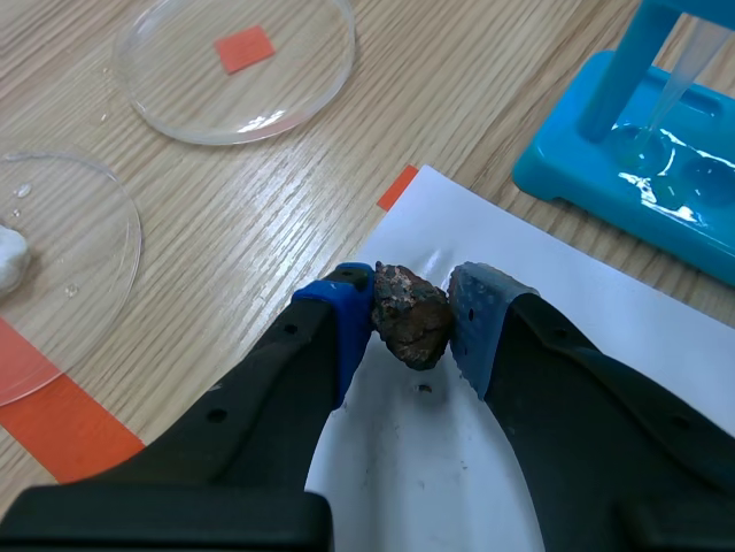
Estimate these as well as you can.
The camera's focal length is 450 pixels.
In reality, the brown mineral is 2.3 centimeters wide.
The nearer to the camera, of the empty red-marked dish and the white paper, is the white paper.
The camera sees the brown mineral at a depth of 12.6 centimeters.
